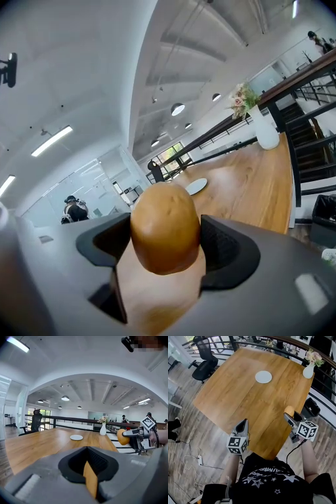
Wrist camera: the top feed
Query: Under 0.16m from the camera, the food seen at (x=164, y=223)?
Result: yes
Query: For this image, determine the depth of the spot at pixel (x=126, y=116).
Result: 1.97m
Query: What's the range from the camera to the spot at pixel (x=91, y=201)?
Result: 2.60m
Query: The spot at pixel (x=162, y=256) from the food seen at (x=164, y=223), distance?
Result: 0.03m
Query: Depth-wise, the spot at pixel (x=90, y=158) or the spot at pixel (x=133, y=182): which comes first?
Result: the spot at pixel (x=90, y=158)
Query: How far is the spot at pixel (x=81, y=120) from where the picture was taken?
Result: 2.35m
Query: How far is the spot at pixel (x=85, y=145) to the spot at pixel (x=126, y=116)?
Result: 2.14m
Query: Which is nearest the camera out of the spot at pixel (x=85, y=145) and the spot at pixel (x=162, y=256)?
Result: the spot at pixel (x=162, y=256)
